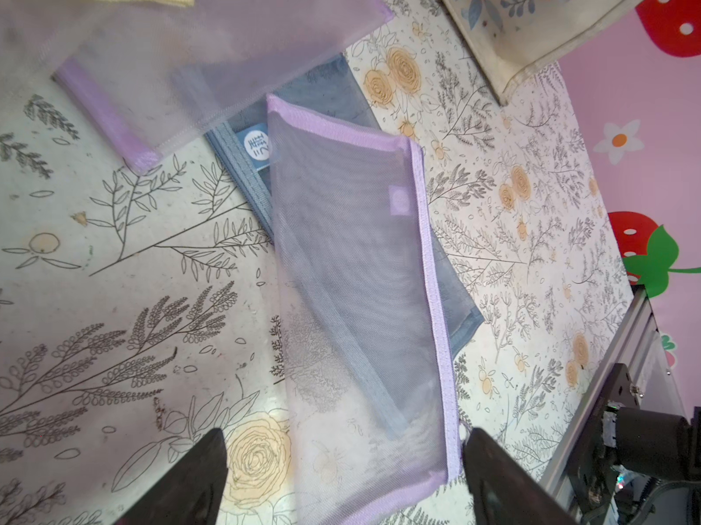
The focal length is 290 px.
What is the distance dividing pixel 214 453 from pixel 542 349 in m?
0.319

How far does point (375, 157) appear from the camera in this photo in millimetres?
205

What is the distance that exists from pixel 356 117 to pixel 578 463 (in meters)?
0.360

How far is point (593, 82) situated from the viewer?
1.503 ft

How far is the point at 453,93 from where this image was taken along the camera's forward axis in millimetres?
286

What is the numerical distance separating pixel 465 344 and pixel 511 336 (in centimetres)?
6.9

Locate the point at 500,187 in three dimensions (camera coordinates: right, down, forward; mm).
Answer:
(153, -71, 303)

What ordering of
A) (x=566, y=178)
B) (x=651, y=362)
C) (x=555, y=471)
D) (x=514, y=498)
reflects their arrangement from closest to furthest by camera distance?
(x=514, y=498) < (x=555, y=471) < (x=566, y=178) < (x=651, y=362)

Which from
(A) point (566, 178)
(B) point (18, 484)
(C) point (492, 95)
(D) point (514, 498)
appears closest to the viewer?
(D) point (514, 498)

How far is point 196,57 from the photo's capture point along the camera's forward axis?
0.524ft

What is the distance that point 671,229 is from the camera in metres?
0.449

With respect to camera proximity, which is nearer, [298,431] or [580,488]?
[298,431]

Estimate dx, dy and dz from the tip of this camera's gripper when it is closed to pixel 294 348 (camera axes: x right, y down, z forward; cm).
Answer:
(-3.1, -0.8, 6.8)

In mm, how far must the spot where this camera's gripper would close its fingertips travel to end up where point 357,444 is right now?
91

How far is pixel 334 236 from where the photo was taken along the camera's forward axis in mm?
186

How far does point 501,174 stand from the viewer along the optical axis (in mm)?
310

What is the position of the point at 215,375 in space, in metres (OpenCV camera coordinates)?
(-0.065, 0.051, 0.140)

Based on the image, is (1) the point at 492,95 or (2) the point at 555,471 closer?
(2) the point at 555,471

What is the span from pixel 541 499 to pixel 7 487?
16.7cm

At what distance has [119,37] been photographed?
143 mm

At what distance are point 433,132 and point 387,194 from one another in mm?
92

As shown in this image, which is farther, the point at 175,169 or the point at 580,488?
the point at 580,488

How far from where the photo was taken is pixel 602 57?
0.443 meters

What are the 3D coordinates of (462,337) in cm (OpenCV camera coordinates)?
(8.9, 5.7, 23.2)

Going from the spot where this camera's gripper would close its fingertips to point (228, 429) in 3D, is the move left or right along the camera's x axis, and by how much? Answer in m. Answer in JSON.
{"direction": "left", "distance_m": 0.058}

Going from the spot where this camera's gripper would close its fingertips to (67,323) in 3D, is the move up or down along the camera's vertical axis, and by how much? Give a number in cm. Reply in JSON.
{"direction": "up", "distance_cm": 3.1}

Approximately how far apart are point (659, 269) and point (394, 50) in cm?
54.4
